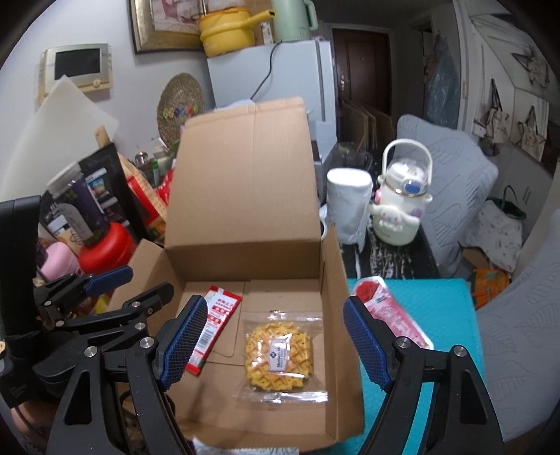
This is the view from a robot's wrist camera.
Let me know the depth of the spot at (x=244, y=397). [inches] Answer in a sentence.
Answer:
It's 8.3 inches away.
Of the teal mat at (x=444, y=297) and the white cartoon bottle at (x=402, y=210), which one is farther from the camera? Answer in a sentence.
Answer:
My answer is the white cartoon bottle.
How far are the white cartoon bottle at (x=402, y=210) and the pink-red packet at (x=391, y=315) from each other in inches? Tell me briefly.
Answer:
Around 6.7 inches, point to point.
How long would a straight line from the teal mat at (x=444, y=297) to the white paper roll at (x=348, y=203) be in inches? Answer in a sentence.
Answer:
It's about 8.8 inches.
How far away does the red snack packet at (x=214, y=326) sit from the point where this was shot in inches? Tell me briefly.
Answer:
11.0 inches from the camera.
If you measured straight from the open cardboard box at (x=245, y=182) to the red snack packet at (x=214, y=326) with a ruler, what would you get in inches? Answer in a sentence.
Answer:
That's roughly 8.2 inches.
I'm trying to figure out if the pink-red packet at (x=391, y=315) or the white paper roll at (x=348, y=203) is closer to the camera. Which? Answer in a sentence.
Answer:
The pink-red packet is closer to the camera.
